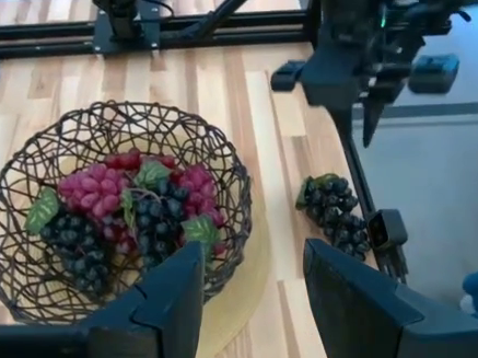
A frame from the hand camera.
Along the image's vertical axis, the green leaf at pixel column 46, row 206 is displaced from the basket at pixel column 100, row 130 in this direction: down.
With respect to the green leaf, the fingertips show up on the right side of the frame.
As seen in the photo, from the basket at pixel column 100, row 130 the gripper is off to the right.
